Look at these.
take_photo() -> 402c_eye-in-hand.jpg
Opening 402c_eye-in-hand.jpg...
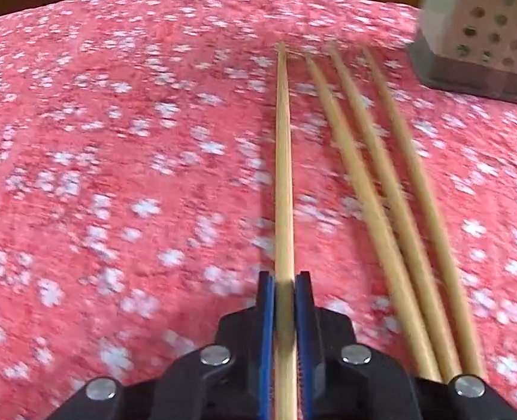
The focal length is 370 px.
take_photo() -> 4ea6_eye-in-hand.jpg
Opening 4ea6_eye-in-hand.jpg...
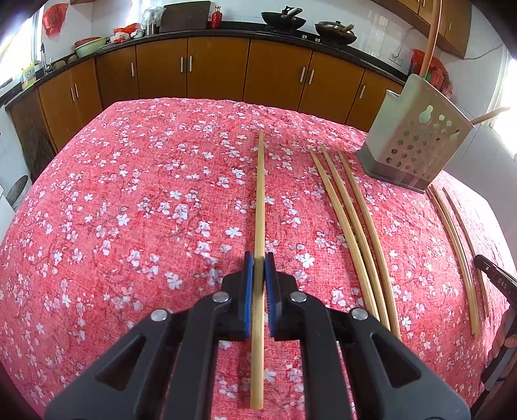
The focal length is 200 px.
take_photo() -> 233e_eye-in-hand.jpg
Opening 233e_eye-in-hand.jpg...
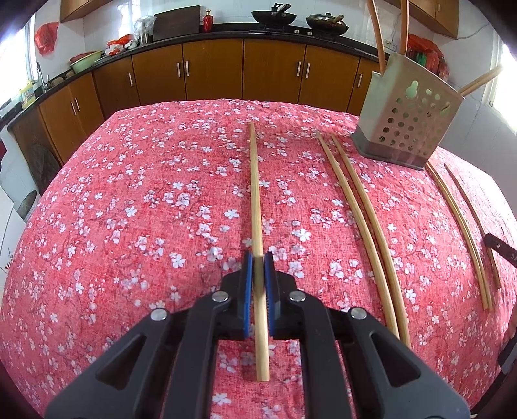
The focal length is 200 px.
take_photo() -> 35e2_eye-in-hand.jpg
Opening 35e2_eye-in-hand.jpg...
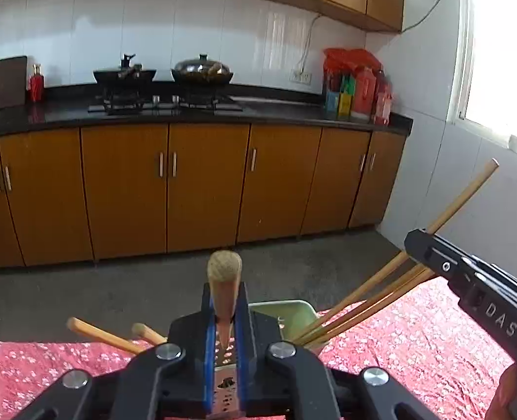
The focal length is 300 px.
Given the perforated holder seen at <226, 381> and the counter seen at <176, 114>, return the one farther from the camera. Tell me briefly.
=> Probably the counter.
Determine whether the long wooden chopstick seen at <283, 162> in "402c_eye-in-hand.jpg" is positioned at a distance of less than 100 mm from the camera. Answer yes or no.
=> no
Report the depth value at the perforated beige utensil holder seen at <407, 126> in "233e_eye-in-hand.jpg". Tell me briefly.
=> Around 179 mm.
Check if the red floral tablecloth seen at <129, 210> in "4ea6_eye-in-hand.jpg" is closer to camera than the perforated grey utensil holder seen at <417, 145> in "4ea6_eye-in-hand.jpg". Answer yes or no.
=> yes
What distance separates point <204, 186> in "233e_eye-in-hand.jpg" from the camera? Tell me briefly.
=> I'd estimate 172 mm.
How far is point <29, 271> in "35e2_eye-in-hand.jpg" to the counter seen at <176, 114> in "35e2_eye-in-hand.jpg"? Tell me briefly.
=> approx 1101 mm
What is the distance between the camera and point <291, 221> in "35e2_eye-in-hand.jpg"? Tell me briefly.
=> Its depth is about 1768 mm.
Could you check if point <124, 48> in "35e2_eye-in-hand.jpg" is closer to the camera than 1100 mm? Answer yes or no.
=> no
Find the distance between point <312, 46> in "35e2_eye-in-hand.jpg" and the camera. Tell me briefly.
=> I'd estimate 1903 mm.
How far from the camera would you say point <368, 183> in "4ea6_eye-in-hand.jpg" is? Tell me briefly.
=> Close to 215 mm.
